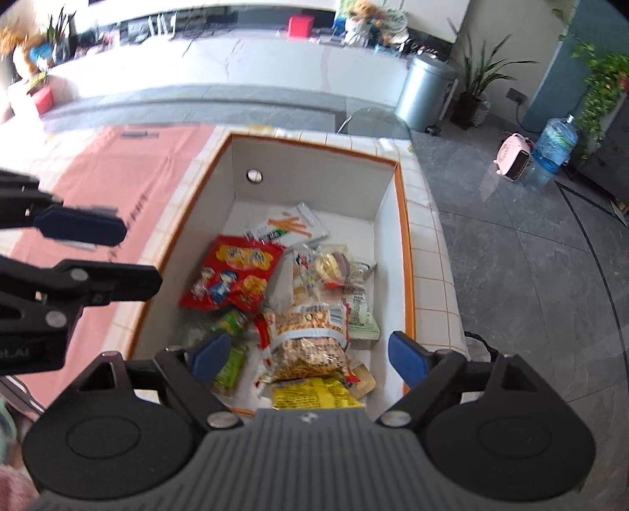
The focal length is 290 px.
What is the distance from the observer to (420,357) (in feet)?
0.343

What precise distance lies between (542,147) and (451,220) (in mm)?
1369

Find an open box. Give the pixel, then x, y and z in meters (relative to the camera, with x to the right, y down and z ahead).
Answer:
(405,219), at (0.098, -0.047, 0.293)

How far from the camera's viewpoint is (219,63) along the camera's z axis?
1.337 meters

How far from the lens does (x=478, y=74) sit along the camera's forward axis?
127.3 cm

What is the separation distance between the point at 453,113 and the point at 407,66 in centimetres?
48.8

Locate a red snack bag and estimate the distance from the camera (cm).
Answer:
(232, 274), 29.9 cm

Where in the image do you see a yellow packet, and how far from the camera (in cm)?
(311, 397), 21.4 cm

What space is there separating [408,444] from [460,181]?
1423 millimetres

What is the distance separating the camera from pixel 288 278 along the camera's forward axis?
0.357m

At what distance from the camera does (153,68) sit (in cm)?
130.5

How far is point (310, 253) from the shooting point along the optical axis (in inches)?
14.69

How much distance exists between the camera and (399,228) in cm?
29.6

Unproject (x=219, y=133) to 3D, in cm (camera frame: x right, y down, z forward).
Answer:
(-17.3, -25.0, 50.3)

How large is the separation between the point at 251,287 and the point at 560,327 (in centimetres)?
122.4

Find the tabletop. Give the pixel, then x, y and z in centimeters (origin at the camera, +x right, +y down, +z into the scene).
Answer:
[429, 251], at (17.6, -2.0, 41.5)

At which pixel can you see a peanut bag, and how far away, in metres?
(311,346), 0.246 metres

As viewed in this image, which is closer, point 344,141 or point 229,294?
point 229,294

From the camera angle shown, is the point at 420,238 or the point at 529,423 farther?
the point at 420,238

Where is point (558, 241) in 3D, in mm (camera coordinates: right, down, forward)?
(1283, -121, 1124)

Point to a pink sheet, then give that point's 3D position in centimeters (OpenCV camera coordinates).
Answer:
[130, 184], at (-30.0, -13.4, 41.3)

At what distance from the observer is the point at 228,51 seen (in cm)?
127.2

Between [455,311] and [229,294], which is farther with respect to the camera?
[455,311]
